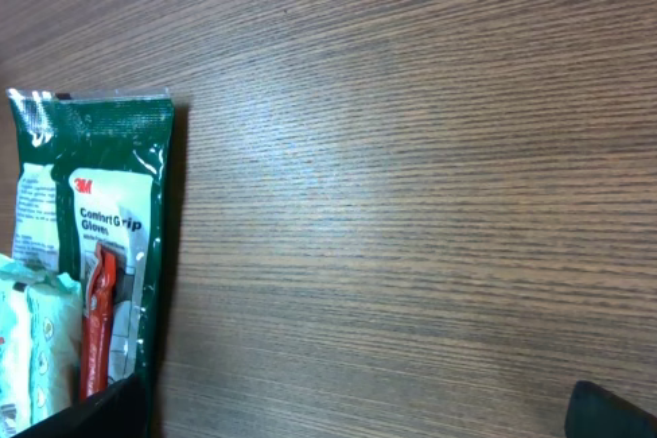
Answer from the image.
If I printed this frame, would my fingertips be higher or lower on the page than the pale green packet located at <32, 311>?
lower
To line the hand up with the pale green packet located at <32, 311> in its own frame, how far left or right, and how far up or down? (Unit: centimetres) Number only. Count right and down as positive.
[-17.8, 6.2]
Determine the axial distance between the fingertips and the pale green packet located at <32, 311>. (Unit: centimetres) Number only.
12.6
